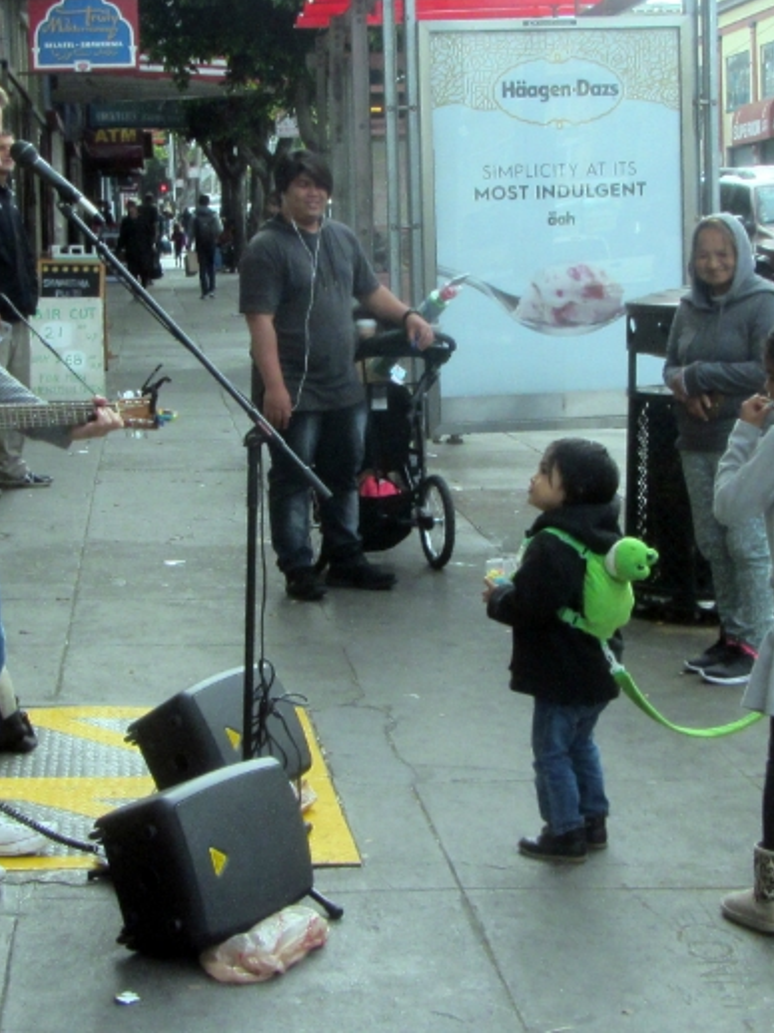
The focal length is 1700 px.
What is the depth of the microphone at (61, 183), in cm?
436.7
